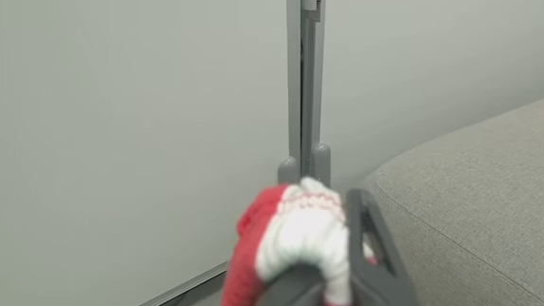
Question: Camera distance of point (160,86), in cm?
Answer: 64

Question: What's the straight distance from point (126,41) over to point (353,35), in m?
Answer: 0.37

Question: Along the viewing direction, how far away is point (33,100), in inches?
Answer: 22

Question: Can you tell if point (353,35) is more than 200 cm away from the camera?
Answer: No.

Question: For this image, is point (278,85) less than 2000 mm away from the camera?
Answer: Yes.

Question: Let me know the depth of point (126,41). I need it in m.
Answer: 0.59

